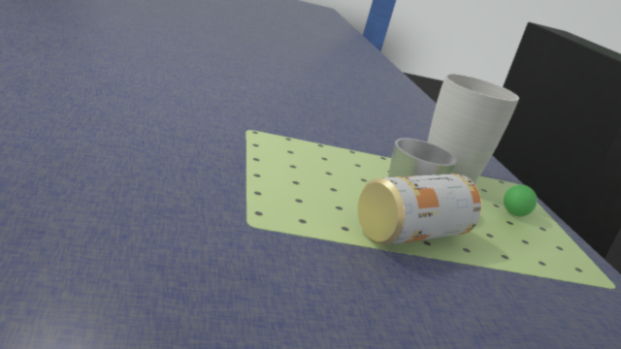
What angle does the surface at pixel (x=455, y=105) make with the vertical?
approx. 2°
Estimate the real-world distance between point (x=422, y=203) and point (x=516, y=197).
approx. 215 millimetres
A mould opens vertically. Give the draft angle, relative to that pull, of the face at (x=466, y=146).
approx. 6°
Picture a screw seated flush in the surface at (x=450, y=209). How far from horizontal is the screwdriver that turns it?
approx. 25°
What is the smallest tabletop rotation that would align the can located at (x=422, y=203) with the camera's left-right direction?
approx. 34°
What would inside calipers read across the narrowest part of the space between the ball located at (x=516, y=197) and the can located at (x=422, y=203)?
approx. 117 millimetres
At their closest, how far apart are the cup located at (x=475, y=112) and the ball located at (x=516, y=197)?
approx. 43 millimetres
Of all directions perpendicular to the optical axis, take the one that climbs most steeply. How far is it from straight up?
approx. 23°
